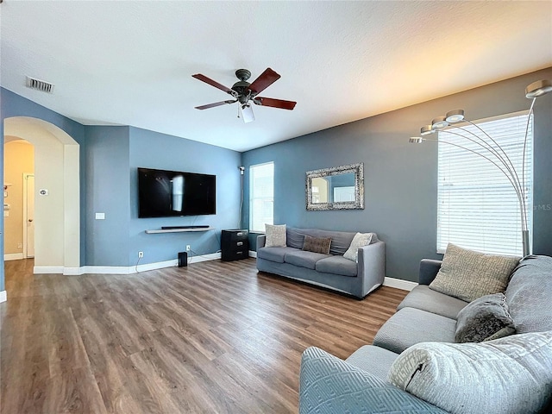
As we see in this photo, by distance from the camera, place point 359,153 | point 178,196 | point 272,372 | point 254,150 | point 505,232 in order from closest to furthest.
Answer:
point 272,372 → point 505,232 → point 359,153 → point 178,196 → point 254,150

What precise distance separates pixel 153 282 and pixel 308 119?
149 inches

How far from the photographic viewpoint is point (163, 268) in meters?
4.77

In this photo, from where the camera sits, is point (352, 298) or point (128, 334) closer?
point (128, 334)

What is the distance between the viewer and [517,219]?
274 cm

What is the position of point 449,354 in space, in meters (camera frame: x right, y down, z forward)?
(0.50, 0.42, 0.67)

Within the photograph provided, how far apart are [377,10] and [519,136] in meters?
2.36

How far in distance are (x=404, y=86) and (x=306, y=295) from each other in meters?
3.04

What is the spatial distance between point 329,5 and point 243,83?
1.07 meters

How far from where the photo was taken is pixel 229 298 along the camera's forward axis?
3.20 metres

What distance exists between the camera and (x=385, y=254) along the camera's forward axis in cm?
372

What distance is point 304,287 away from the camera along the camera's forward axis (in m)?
3.71

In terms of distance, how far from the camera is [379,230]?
12.6 ft

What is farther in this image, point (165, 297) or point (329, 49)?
point (165, 297)

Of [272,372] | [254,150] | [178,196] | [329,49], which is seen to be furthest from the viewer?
[254,150]

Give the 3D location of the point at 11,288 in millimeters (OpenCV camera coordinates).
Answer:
(-3997, 1232, 3543)

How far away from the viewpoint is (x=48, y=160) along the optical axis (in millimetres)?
4375

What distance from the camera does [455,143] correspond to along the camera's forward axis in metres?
3.17

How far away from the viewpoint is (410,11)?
1.82 metres

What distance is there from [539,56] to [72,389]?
496 centimetres

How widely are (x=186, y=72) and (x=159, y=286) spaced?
306cm

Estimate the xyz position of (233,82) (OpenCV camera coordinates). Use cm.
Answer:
(-52, -151, 283)

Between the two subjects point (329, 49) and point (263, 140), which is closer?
point (329, 49)
